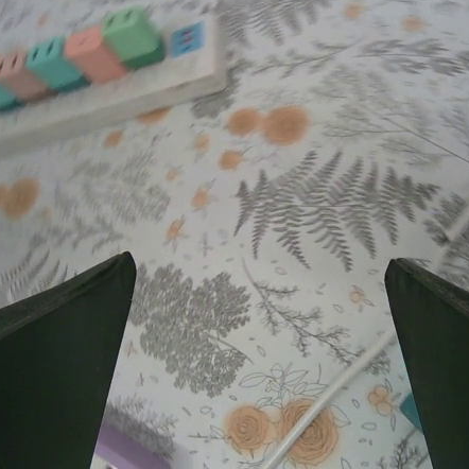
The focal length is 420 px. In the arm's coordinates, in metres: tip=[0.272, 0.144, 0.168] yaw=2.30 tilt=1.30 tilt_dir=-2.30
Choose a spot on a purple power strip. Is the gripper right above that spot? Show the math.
Purple power strip: pixel (119, 450)
Spot straight below the gripper: (343, 328)
Error right in the image ~ -0.153 m
Error up in the image ~ -0.078 m
Image right, in the arm's axes = (cos(yaw), sin(yaw)) = (cos(2.30), sin(2.30)) = (-0.666, 0.746)
Image up, in the arm's axes = (-sin(yaw), cos(yaw)) = (-0.746, -0.666)
Move = error right * image right + error up * image up = -0.153 * (-0.666, 0.746) + (-0.078) * (-0.746, -0.666) = (0.160, -0.062) m
Target = tip + move = (0.272, 0.144) + (0.160, -0.062) = (0.432, 0.082) m
Length of the move = sqrt(0.160**2 + (-0.062)**2) = 0.172 m
Lined up (within 0.02 m)? 0.172 >= 0.02, so no
